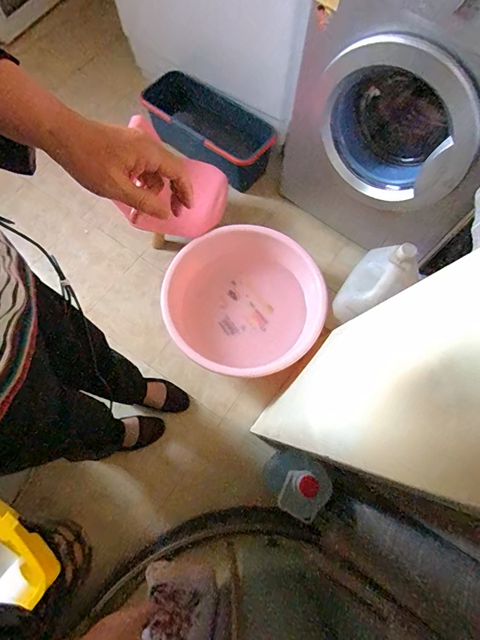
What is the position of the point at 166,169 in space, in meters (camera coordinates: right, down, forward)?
(-0.070, -0.144, 0.338)

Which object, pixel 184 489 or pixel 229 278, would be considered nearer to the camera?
pixel 184 489

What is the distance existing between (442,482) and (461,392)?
0.610 ft

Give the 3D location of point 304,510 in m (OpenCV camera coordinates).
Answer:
(0.144, 0.421, 0.782)

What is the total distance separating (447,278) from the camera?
629 mm

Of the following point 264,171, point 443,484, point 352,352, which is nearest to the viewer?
point 443,484

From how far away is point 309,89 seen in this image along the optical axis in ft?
3.31

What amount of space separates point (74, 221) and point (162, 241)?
1.149 ft

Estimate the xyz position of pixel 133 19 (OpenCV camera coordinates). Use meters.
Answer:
(-0.421, -1.186, 1.393)

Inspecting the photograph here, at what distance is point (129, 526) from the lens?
3.177 ft

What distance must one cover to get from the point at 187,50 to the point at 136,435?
1374 mm

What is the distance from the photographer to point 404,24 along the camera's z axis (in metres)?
0.71

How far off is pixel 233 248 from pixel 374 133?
541 millimetres

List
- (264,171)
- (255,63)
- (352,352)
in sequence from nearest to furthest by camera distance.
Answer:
1. (352,352)
2. (255,63)
3. (264,171)

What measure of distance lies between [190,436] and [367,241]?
0.90 metres

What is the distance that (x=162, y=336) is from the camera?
1.22 meters

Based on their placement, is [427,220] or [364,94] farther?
[427,220]

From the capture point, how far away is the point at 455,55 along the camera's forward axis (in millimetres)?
692

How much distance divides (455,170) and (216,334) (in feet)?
2.63

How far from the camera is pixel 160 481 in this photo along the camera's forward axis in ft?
3.42

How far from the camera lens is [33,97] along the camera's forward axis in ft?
0.97

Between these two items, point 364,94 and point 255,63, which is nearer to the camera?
point 364,94

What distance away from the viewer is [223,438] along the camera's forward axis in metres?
1.09
